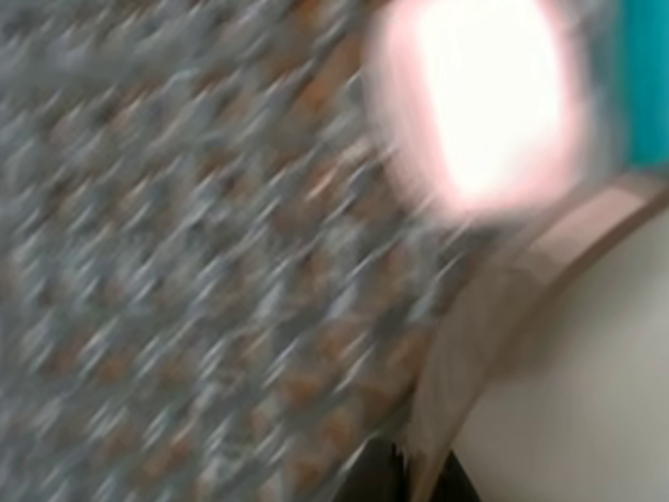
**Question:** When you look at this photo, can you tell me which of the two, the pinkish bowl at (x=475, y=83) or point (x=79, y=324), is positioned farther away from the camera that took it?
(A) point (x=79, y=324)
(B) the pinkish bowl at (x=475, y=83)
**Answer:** A

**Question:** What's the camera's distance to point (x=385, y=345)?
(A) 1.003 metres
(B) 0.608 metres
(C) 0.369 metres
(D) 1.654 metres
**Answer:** C

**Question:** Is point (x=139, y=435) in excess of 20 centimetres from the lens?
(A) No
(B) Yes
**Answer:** B

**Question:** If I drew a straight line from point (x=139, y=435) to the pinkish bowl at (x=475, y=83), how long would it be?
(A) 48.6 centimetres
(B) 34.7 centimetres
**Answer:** B

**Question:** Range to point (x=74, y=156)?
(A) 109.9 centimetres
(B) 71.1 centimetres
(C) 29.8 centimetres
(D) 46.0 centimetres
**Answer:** D

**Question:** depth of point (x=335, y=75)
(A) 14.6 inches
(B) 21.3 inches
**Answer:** A

